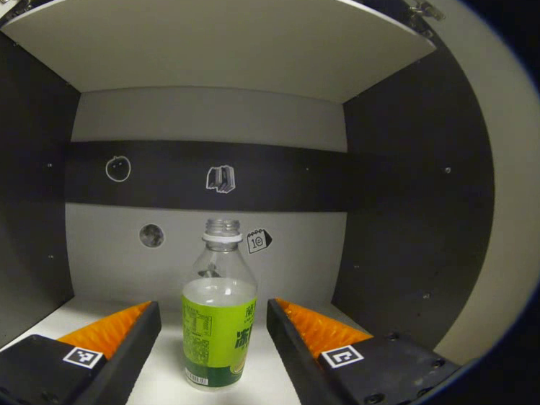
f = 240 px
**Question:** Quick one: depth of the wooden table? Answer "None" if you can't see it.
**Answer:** None

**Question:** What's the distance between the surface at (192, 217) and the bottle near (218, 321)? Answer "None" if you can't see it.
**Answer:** 200 mm

